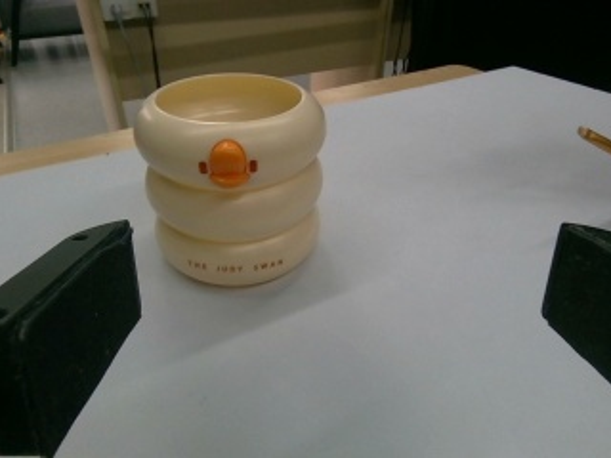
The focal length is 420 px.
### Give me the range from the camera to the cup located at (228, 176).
I'd say 7.5 in.

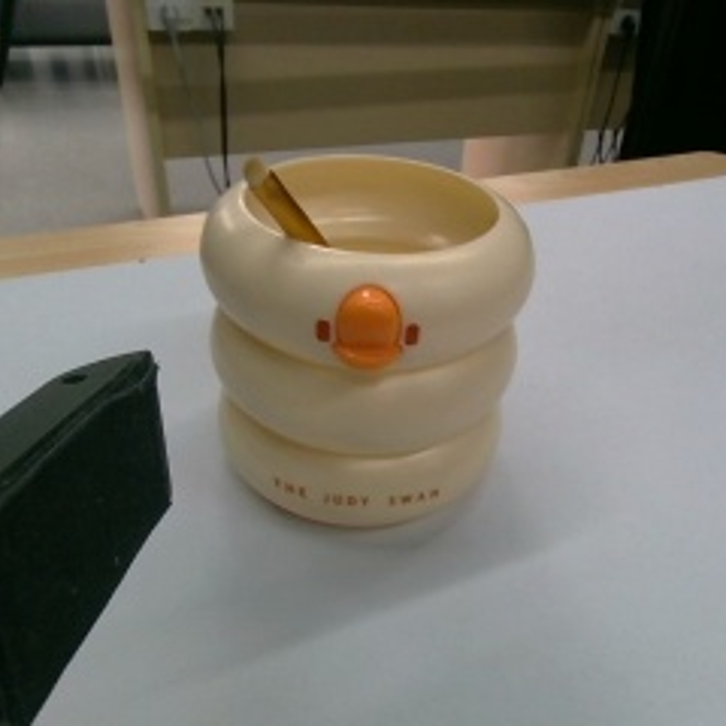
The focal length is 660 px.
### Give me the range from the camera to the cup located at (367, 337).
I'd say 6.6 in.

